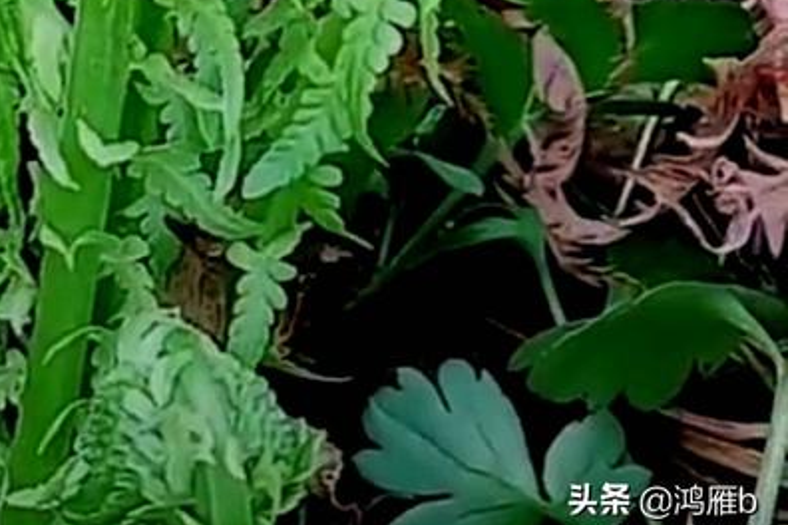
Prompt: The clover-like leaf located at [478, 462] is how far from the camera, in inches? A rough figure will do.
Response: 25

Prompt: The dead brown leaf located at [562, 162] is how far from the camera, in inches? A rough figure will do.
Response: 25

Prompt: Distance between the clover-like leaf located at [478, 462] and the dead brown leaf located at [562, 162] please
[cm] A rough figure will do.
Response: 5

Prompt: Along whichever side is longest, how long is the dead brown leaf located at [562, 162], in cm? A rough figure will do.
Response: 4

